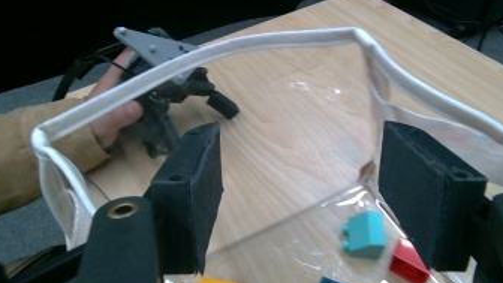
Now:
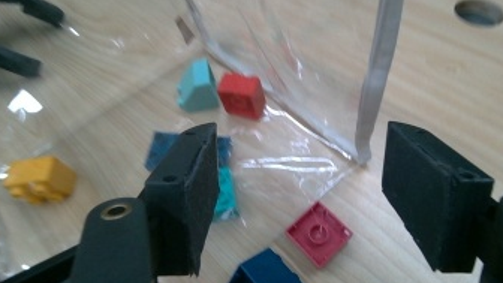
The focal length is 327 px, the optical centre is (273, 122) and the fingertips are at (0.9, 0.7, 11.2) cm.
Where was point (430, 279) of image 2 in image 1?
out of view
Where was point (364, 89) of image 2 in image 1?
out of view
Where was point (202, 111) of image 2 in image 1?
[363, 258]
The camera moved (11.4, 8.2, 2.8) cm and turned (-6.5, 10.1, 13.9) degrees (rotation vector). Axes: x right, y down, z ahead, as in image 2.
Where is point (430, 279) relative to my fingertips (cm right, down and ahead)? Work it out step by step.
Same point in image 1: out of view, so can't triangulate
Depth ≈ 20.2 cm
Right of the camera = (x - centre x) × depth / focal length = (430 - 273) × 20.2 / 327 = 9.7 cm
Down from the camera = (y - centre y) × depth / focal length = (279 - 122) × 20.2 / 327 = 9.7 cm
From the fingertips = (right, down, depth) - fingertips = (9.7, 9.7, 20.2) - (0.9, 0.7, 11.2) = (8.8, 9.0, 9.0) cm
Would the fingertips close on that exact spot? no
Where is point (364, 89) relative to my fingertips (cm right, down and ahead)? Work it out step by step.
Same point in image 1: out of view, so can't triangulate
Depth ≈ 17.1 cm
Right of the camera = (x - centre x) × depth / focal length = (364 - 273) × 17.1 / 327 = 4.8 cm
Down from the camera = (y - centre y) × depth / focal length = (89 - 122) × 17.1 / 327 = -1.7 cm
From the fingertips = (right, down, depth) - fingertips = (4.8, -1.7, 17.1) - (0.9, 0.7, 11.2) = (3.9, -2.4, 5.9) cm
Would the fingertips close on that exact spot? no
